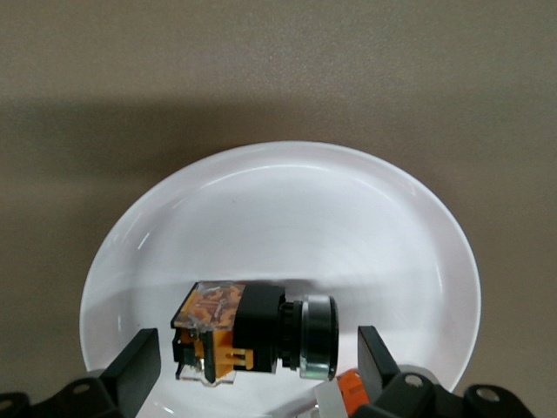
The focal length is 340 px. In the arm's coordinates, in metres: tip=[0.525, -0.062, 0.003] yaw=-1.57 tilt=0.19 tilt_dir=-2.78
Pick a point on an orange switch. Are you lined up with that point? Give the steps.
Orange switch: pixel (253, 331)
Going straight down, the gripper lands at: (258, 333)
Error right in the image ≈ -0.001 m
Error up in the image ≈ 0.021 m
Image right, in the arm's axes = (cos(yaw), sin(yaw)) = (cos(-1.57), sin(-1.57)) = (0.001, -1.000)
Image up, in the arm's axes = (-sin(yaw), cos(yaw)) = (1.000, 0.001)
Move = error right × image right + error up × image up = -0.001 × (0.001, -1.000) + 0.021 × (1.000, 0.001) = (0.021, 0.001) m
Goal = tip + move = (0.525, -0.062) + (0.021, 0.001) = (0.546, -0.061) m
Distance to move = √(0.021² + 0.001²) = 0.021 m
Lined up (within 0.02 m)? 0.021 ≥ 0.02, so no
